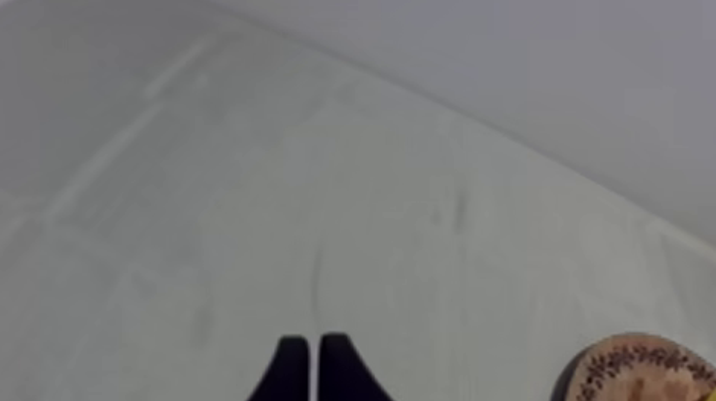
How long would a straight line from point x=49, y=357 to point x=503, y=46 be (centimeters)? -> Roughly 55.3cm in a straight line.
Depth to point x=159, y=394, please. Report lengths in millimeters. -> 291mm or so.
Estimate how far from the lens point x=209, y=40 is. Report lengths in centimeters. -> The depth is 61.5cm.
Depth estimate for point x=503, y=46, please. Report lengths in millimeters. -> The depth is 639mm.
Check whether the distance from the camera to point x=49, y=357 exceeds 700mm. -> No.
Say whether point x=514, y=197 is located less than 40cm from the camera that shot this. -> No.
